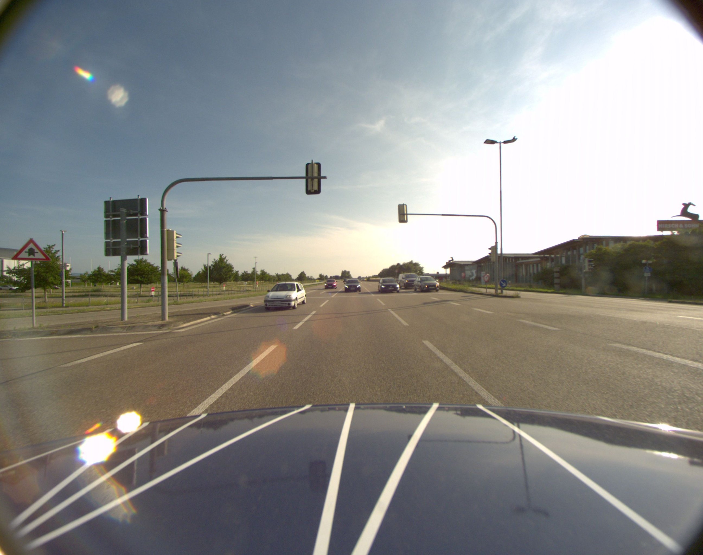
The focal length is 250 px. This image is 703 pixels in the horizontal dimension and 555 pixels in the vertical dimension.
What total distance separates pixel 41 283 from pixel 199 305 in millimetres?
30769

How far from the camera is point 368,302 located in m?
16.3

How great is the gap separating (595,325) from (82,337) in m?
15.9

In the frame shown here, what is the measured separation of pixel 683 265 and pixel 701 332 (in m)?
24.8

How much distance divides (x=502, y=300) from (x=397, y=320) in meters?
9.42

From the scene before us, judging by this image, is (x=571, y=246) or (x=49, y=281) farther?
(x=571, y=246)

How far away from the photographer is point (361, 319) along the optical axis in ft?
32.1

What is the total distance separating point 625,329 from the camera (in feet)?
22.4

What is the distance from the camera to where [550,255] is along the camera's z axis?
160 feet

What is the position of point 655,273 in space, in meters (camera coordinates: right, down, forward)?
(30.87, -0.75, 25.20)

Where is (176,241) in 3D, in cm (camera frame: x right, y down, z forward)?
(-677, -149, 945)

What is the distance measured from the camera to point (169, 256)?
9250 millimetres

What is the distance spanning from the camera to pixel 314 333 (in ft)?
24.9

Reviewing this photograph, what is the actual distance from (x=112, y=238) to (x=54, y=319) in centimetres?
701

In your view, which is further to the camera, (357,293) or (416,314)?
(357,293)

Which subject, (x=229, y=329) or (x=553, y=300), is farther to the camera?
(x=553, y=300)

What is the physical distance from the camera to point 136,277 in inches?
1842

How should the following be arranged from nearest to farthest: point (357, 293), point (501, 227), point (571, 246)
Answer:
point (501, 227) → point (357, 293) → point (571, 246)

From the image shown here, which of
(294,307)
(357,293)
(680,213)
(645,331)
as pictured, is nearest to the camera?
(645,331)

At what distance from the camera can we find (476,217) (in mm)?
17129

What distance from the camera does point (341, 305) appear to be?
15129mm

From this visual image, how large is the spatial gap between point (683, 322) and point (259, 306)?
60.7ft

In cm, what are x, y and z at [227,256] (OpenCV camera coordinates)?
(-2668, -513, 5259)
